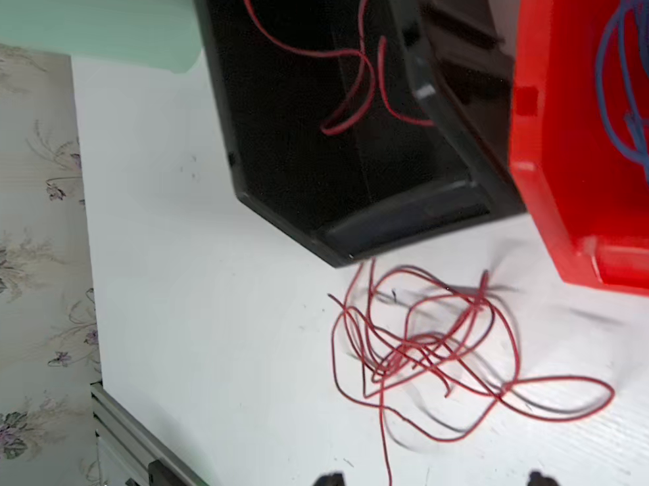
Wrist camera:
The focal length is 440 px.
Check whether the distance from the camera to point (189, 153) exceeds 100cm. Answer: nope
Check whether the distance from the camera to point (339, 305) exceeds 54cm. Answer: nope
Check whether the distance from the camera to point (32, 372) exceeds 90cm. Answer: nope
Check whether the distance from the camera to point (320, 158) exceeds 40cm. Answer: nope
